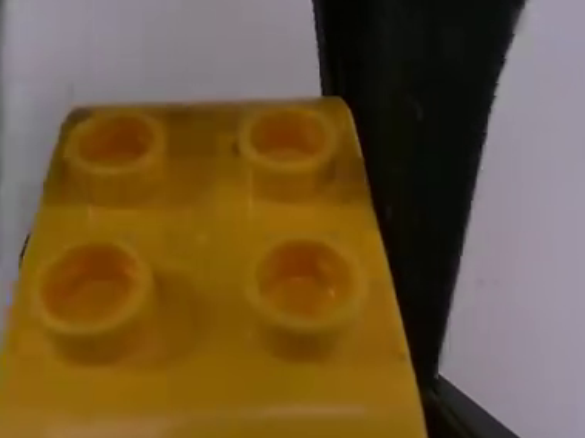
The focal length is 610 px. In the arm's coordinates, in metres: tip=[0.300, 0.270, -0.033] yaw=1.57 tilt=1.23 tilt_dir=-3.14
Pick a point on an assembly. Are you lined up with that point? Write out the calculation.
Assembly: pixel (193, 323)
Where the gripper would land if lowered vertically: (222, 410)
Gap right in the image ~ -0.002 m
Gap up in the image ~ -0.008 m (measured in the arm's xy plane; from this camera angle, the point appears above the landing spot)
Image right, in the arm's axes = (cos(yaw), sin(yaw)) = (cos(1.57), sin(1.57)) = (0.001, 1.000)
Image up, in the arm's axes = (-sin(yaw), cos(yaw)) = (-1.000, 0.001)
Move = gap right * image right + gap up * image up = -0.002 * (0.001, 1.000) + (-0.008) * (-1.000, 0.001) = (0.008, -0.002) m
Goal = tip + move = (0.300, 0.270) + (0.008, -0.002) = (0.308, 0.268) m
Distance to move = sqrt(0.008**2 + (-0.002)**2) = 0.008 m
Lined up (within 0.02 m)? 0.008 < 0.02, so yes
